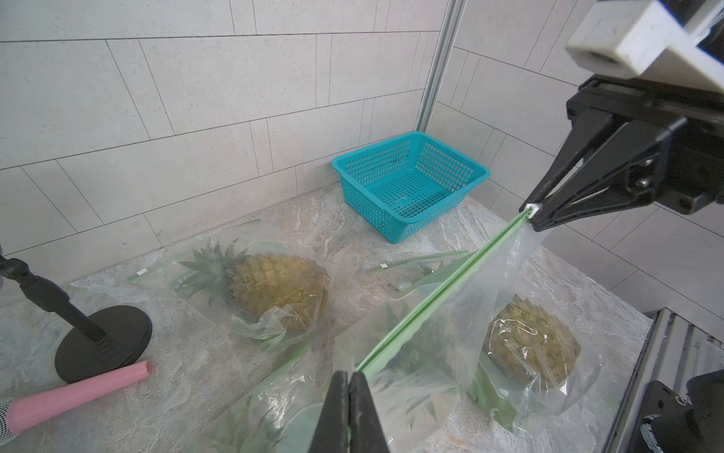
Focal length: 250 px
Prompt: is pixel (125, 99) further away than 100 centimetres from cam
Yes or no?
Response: No

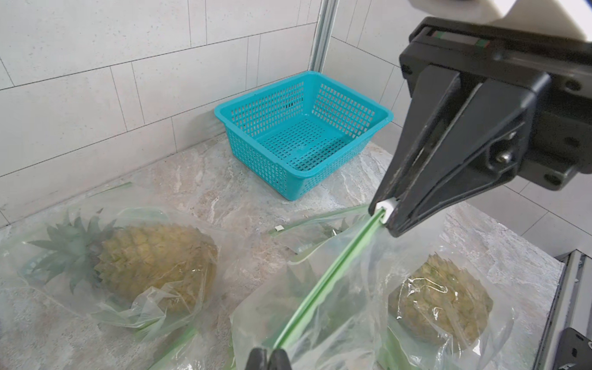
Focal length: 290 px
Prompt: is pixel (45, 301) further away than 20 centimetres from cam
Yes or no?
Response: Yes

